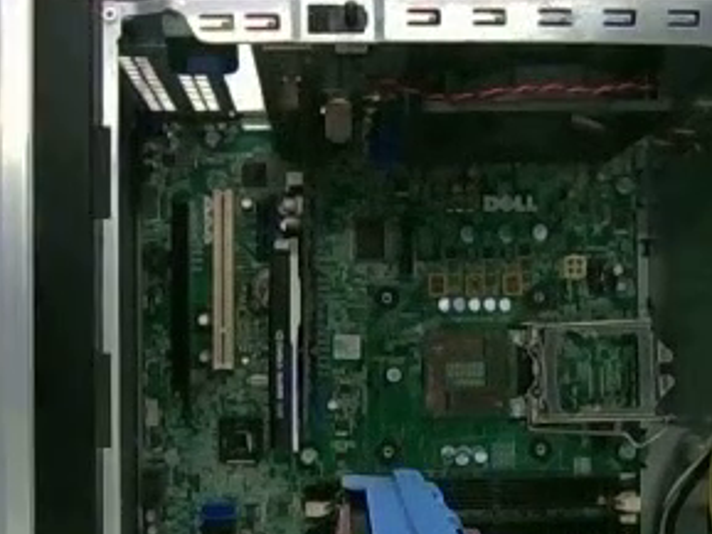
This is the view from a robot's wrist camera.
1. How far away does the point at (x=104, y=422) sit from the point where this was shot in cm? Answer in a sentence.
It's 32.1 centimeters away.
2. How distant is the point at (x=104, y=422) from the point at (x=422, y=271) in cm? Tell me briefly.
approx 20.8 centimeters
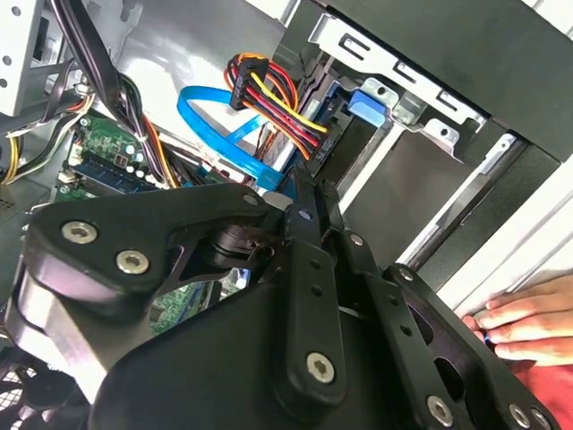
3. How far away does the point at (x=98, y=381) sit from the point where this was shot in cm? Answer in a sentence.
It's 6.4 centimeters away.
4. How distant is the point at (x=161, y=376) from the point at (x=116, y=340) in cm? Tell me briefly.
approx 1.5 centimeters
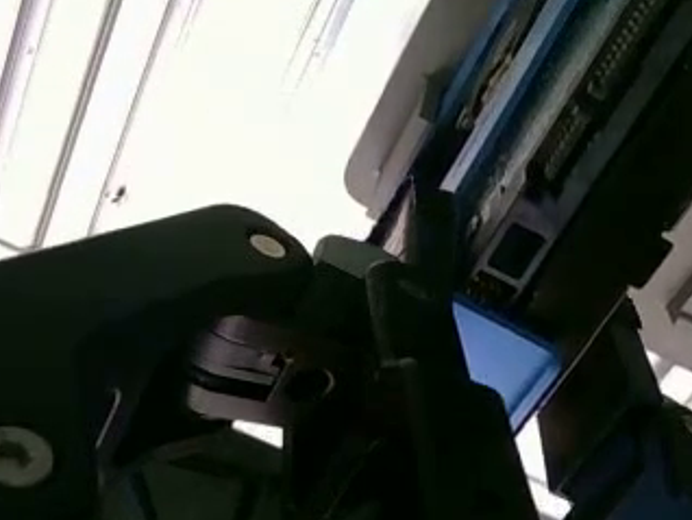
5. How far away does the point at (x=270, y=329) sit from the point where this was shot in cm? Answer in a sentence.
It's 10.9 centimeters away.
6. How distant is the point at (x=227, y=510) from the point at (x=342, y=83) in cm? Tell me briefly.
approx 124.4 centimeters
